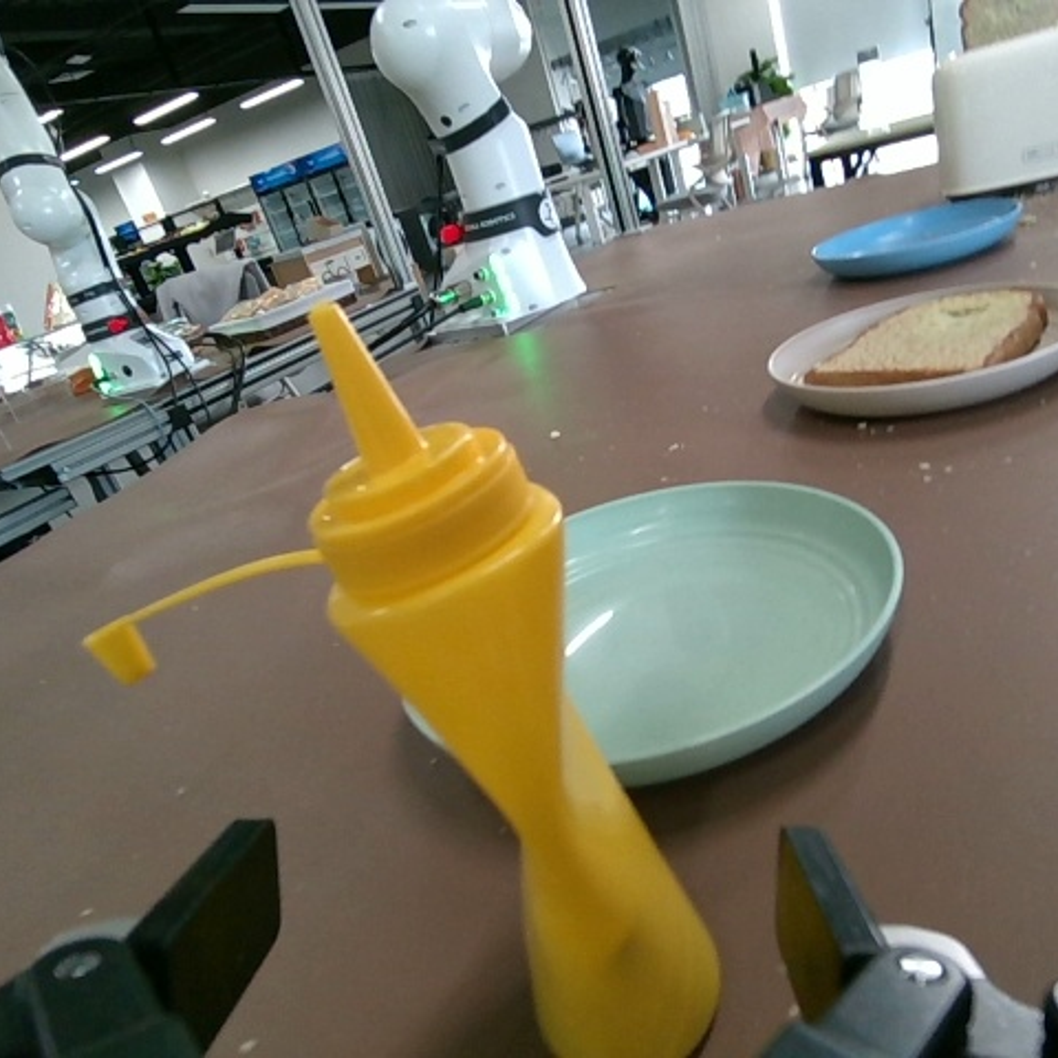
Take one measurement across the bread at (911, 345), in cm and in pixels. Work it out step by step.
Physical size ≈ 14.8 cm
Edge pixels: (810, 371), (1045, 312)
Size in pixels = √((1045 - 810)² + (371 - 312)²) = 242 px
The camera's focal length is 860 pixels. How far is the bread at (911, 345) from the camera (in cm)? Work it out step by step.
Distance from the camera = focal length · physical size / size in pixels = 860 · 14.8 / 242 = 52.6 cm
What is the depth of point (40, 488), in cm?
143.5
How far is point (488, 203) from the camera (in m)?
1.081
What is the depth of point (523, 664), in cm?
14.3
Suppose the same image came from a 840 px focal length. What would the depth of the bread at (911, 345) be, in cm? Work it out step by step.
Distance from the camera = focal length · physical size / size in pixels = 840 · 14.8 / 242 = 51.4 cm
